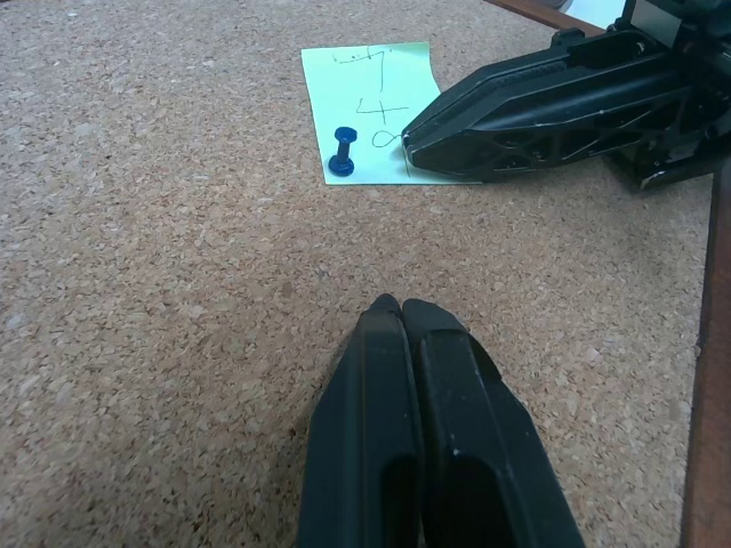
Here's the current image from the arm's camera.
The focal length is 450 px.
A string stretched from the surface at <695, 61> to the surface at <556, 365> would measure 9.0 cm.
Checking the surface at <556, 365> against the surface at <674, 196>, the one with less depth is the surface at <556, 365>.
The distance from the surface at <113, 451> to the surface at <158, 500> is 1.3 cm.
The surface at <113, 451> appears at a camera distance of 8.1 cm.
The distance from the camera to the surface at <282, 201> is 12.6 cm.
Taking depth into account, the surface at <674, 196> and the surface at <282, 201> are 13.8 cm apart.
